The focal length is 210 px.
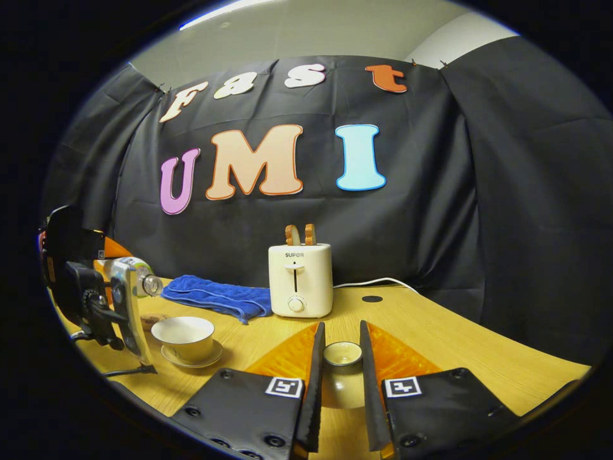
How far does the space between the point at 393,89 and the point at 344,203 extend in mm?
712

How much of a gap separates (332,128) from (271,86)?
0.44 m

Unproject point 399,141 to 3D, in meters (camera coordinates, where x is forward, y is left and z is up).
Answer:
(0.659, -0.339, 0.392)

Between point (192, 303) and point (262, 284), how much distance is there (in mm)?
331

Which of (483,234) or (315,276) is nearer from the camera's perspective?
(315,276)

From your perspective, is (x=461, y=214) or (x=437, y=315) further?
(x=461, y=214)

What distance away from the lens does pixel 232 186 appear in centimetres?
74.9

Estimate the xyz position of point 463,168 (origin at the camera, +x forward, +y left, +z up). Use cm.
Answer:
(53.3, -53.7, 25.7)

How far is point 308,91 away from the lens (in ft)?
2.47

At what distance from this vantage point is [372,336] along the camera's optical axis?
0.11 m

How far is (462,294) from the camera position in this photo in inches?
20.30

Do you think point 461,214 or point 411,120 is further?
point 411,120

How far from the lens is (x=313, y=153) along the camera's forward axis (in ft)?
2.42

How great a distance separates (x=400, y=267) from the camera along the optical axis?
0.62 meters

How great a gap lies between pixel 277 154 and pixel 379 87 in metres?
0.63

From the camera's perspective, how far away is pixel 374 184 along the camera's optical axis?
26.49 inches

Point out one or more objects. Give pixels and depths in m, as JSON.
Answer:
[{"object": "lid", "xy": [342, 377], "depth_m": 0.091}]

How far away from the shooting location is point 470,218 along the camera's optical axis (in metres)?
0.53
